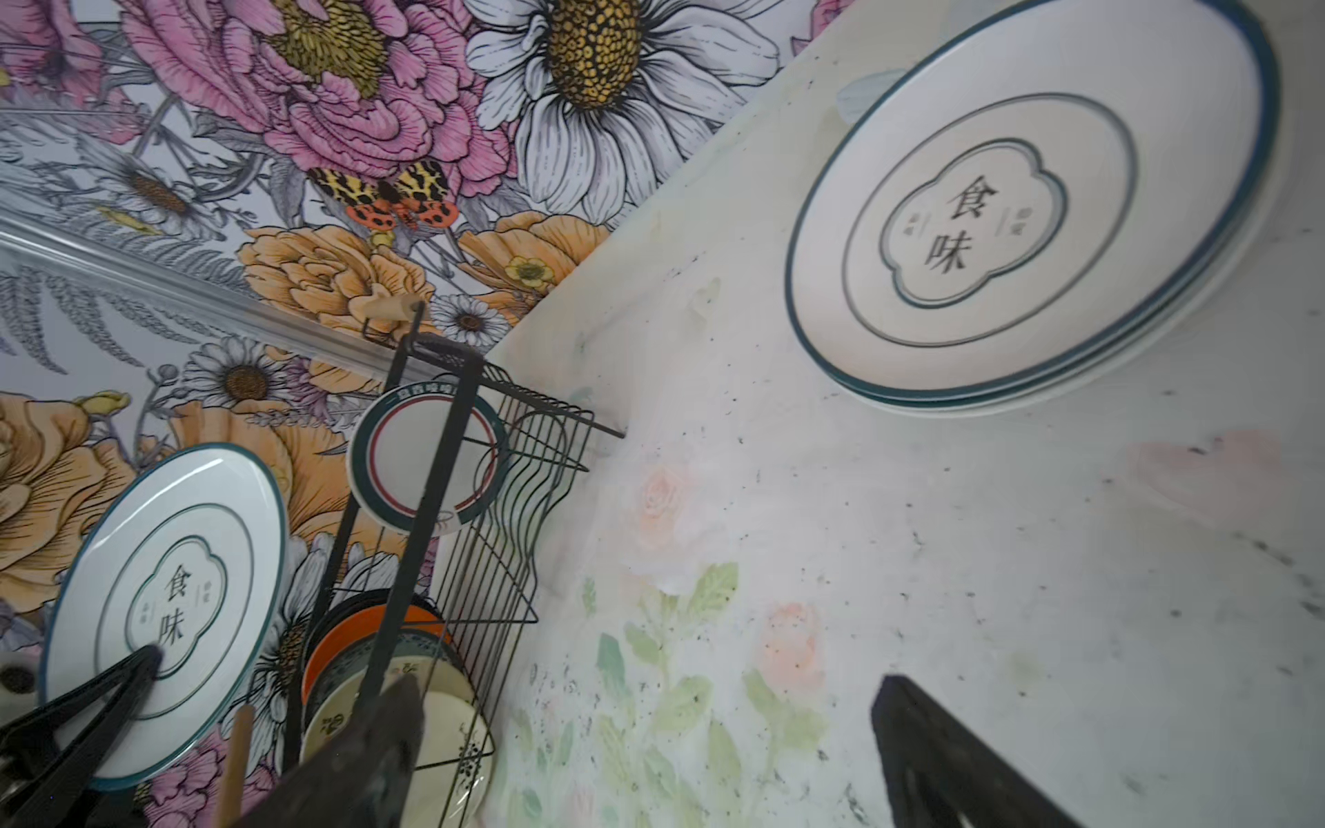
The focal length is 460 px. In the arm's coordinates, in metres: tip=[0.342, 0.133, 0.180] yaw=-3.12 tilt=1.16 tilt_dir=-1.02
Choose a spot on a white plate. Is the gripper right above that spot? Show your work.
White plate: pixel (1028, 199)
Where the gripper would land: (953, 685)
Offset right in the image ~ 0.084 m
Offset up in the image ~ 0.179 m
Image right, in the arm's axes = (cos(yaw), sin(yaw)) = (cos(-3.12), sin(-3.12)) = (-1.000, -0.022)
Image up, in the arm's axes = (-sin(yaw), cos(yaw)) = (0.022, -1.000)
Move = offset right * image right + offset up * image up = 0.084 * (-1.000, -0.022) + 0.179 * (0.022, -1.000) = (-0.080, -0.181) m
Goal = tip + move = (0.342, 0.133) + (-0.080, -0.181) = (0.262, -0.048) m
Distance to move = sqrt((-0.080)**2 + (-0.181)**2) = 0.198 m
Lined up (within 0.02 m)? 0.198 >= 0.02, so no
